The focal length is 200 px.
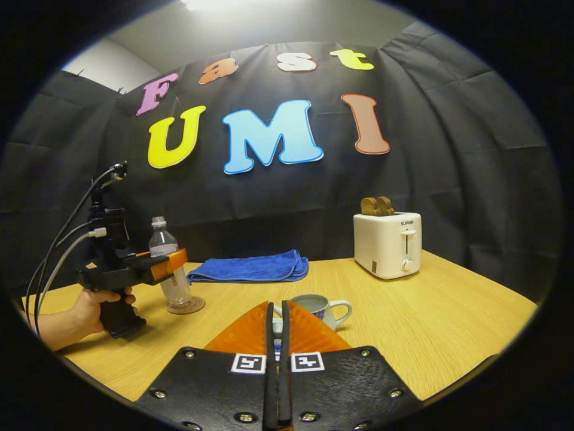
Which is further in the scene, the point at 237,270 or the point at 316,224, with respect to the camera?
the point at 316,224

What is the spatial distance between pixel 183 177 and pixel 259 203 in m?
0.330

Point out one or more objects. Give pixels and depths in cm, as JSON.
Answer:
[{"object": "toaster", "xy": [387, 244], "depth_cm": 37.4}]

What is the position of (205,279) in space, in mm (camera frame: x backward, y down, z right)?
(-484, 207, -232)

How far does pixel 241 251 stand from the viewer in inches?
25.69

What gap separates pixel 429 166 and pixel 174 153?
1018 mm

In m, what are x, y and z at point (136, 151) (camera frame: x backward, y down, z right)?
(-0.662, -0.365, -0.724)

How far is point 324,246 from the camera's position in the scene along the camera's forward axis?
2.059 ft

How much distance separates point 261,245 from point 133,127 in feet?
3.257

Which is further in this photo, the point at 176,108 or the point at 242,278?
the point at 176,108

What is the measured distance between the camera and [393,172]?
0.616 meters

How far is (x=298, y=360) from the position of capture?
6.0cm

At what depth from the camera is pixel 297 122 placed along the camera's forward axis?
2.066ft

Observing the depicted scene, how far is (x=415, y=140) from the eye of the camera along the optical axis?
59.2 centimetres

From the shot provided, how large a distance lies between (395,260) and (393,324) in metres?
0.184

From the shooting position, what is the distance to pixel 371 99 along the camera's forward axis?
0.615m

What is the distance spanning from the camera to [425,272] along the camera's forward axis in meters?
0.374
